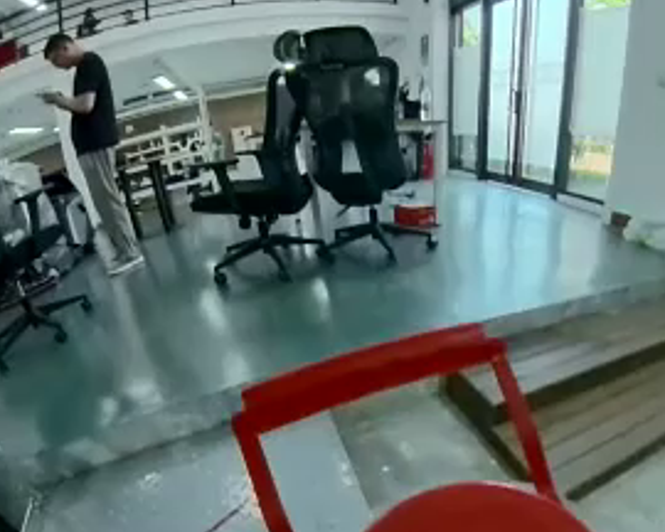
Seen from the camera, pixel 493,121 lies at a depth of 466.4 cm.
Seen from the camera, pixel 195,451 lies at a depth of 109.9 cm.
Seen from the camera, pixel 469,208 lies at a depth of 330.7 cm.
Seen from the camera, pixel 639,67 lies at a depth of 220.0 cm.
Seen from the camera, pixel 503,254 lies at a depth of 201.4 cm.
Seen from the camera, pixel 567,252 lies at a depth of 199.2 cm.
